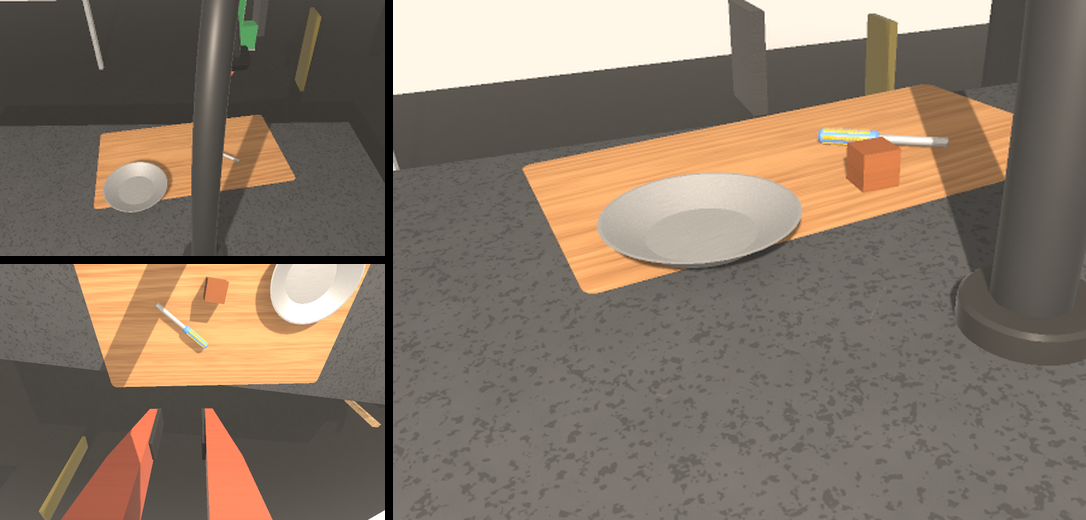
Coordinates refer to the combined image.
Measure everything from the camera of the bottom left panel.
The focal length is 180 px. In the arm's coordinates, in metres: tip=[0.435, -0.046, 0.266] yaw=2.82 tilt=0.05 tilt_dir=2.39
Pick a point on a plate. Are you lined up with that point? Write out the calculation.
Plate: at (318, 271)
Where the gripper would land: (186, 300)
Offset right in the picture ≈ 0.250 m
Offset up in the picture ≈ 0.048 m
Picture right, in the arm's axes = (cos(yaw), sin(yaw)) = (cos(2.82), sin(2.82)) = (-0.949, 0.316)
Picture up, in the arm's axes = (-sin(yaw), cos(yaw)) = (-0.316, -0.949)
Move = offset right × picture right + offset up × picture up = 0.250 × (-0.949, 0.316) + 0.048 × (-0.316, -0.949) = (-0.252, 0.033) m
Target = tip + move = (0.435, -0.046) + (-0.252, 0.033) = (0.183, -0.013) m
Length of the move = √((-0.252)² + 0.033²) = 0.254 m
Lined up (within 0.02 m)? 0.254 ≥ 0.02, so no
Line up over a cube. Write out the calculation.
Cube: at (215, 289)
Where the gripper would land: (186, 300)
Offset right in the picture ≈ 0.052 m
Offset up in the picture ≈ 0.025 m
Picture right, in the arm's axes = (cos(yaw), sin(yaw)) = (cos(2.82), sin(2.82)) = (-0.949, 0.316)
Picture up, in the arm's axes = (-sin(yaw), cos(yaw)) = (-0.316, -0.949)
Move = offset right × picture right + offset up × picture up = 0.052 × (-0.949, 0.316) + 0.025 × (-0.316, -0.949) = (-0.057, -0.007) m
Target = tip + move = (0.435, -0.046) + (-0.057, -0.007) = (0.378, -0.053) m
Length of the move = √((-0.057)² + (-0.007)²) = 0.057 m
Lined up already (within 0.02 m)? 0.057 ≥ 0.02, so no
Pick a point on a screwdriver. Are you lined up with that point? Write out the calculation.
Screwdriver: at (185, 328)
Where the gripper would land: (186, 300)
Offset right in the picture ≈ -0.005 m
Offset up in the picture ≈ -0.051 m
Picture right, in the arm's axes = (cos(yaw), sin(yaw)) = (cos(2.82), sin(2.82)) = (-0.949, 0.316)
Picture up, in the arm's axes = (-sin(yaw), cos(yaw)) = (-0.316, -0.949)
Move = offset right × picture right + offset up × picture up = -0.005 × (-0.949, 0.316) + (-0.051) × (-0.316, -0.949) = (0.021, 0.047) m
Target = tip + move = (0.435, -0.046) + (0.021, 0.047) = (0.456, 0.001) m
Length of the move = √(0.021² + 0.047²) = 0.051 m
Lined up (within 0.02 m)? 0.051 ≥ 0.02, so no
